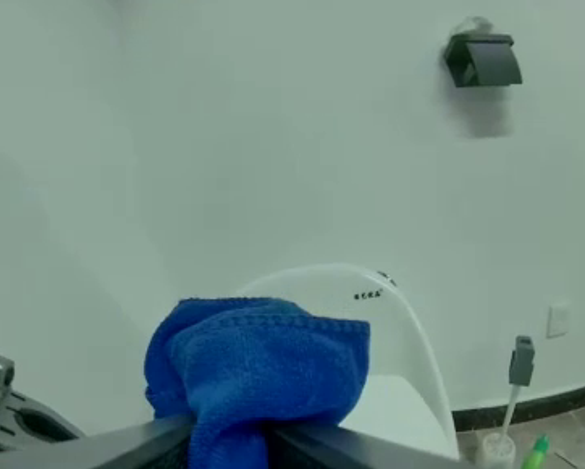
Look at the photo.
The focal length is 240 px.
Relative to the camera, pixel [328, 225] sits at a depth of 0.70 m.
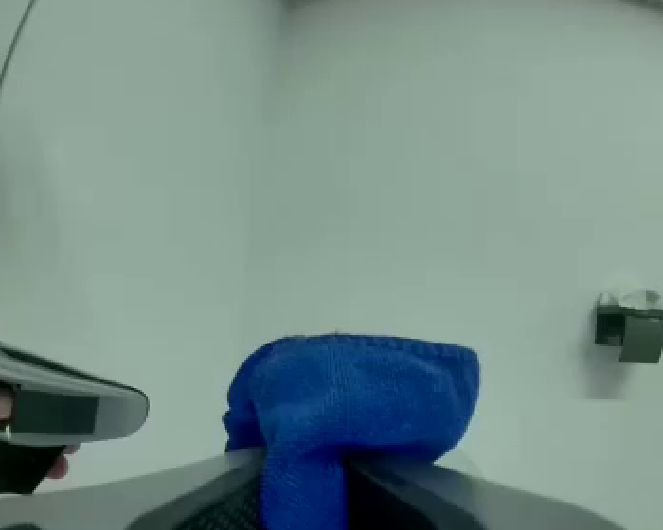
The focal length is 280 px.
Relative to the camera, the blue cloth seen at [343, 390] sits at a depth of 0.08 m.
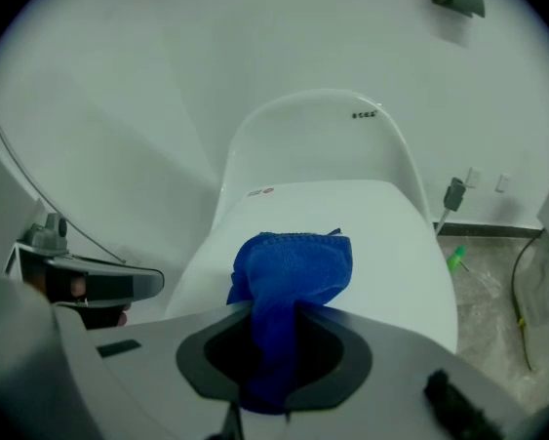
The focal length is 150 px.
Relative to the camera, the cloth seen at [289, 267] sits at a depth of 0.09 m.
